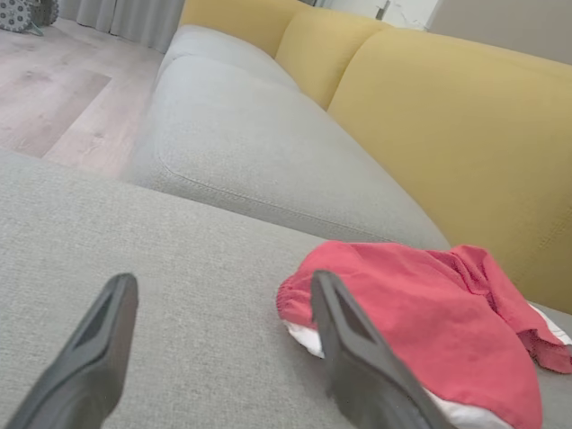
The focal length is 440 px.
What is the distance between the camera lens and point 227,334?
28.6 cm

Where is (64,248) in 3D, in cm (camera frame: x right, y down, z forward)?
(-15.9, 2.4, 29.6)

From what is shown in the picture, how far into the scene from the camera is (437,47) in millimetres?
1224

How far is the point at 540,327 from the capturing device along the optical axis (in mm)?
410

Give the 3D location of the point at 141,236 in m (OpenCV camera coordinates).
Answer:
(-0.119, 0.018, 0.352)

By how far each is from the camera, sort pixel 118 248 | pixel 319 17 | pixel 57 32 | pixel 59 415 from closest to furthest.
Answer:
pixel 59 415 < pixel 118 248 < pixel 319 17 < pixel 57 32

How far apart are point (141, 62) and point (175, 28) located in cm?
76.5

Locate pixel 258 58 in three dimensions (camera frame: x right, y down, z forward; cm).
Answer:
(-13.8, -75.4, 218.7)

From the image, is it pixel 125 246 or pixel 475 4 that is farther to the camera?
pixel 475 4

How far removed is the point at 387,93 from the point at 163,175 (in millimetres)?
885

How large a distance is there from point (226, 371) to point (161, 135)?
0.56 meters

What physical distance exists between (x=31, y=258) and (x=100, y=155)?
1189 mm

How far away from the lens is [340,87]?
1665mm

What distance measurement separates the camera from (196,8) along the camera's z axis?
265.6cm

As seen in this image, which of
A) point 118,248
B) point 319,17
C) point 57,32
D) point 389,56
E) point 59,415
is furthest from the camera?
point 57,32

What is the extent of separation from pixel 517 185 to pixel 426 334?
59.6 centimetres

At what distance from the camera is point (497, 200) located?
82.8 centimetres

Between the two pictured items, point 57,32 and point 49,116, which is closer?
point 49,116

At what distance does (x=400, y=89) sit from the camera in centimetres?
126.9

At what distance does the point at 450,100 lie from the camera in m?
1.05

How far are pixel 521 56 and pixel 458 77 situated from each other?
12.3 centimetres

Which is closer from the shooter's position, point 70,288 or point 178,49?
point 70,288

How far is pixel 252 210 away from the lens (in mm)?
650
